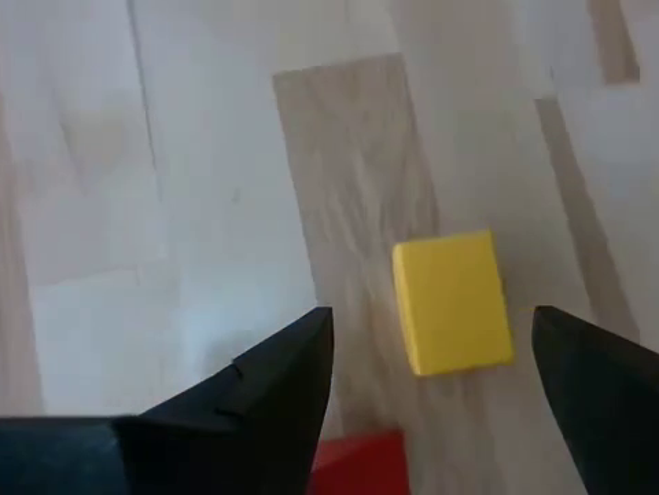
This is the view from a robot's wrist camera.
Operator: With 0.38 in more along my pointing direction, would I still be short of the small cube-like yellow plastic block at (452,301)?
[1] No
[2] Yes
Robot: 2
